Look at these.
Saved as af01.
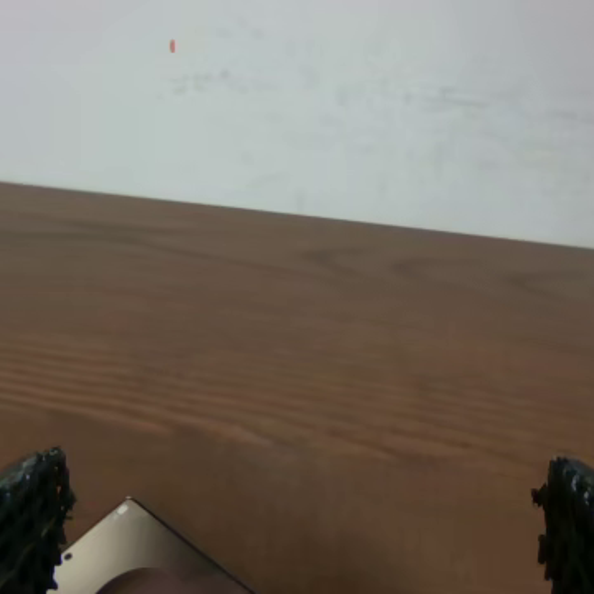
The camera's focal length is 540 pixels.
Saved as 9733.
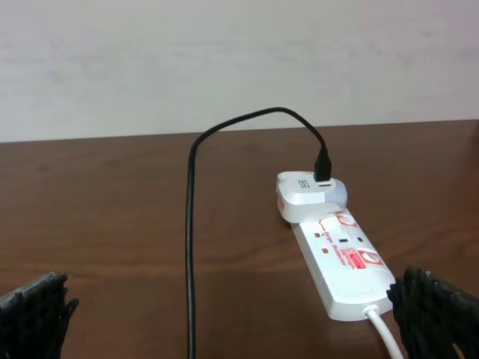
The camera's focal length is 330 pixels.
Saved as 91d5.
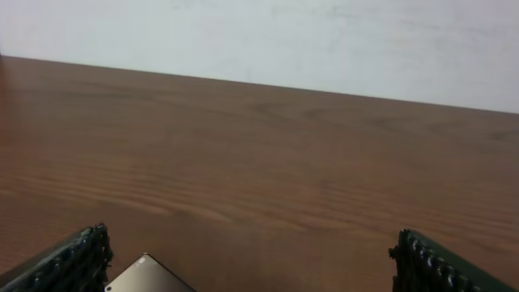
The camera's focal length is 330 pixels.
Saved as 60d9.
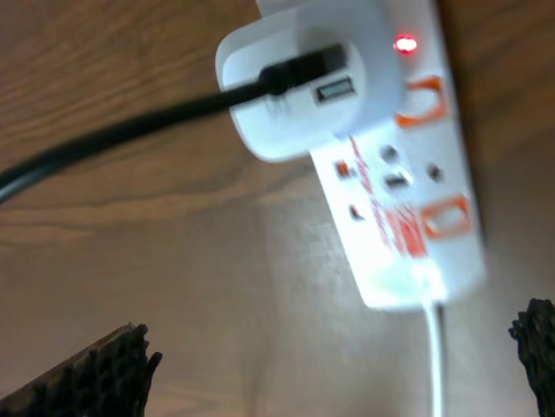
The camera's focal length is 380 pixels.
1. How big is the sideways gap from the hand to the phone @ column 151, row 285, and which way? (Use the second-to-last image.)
8.1 centimetres to the left
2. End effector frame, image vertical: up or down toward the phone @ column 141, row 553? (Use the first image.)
down
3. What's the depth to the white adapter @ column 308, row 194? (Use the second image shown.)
around 33.9 centimetres
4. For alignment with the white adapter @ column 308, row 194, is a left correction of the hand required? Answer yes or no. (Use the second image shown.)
no
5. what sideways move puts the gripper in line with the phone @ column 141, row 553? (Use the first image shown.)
8.0 centimetres to the left
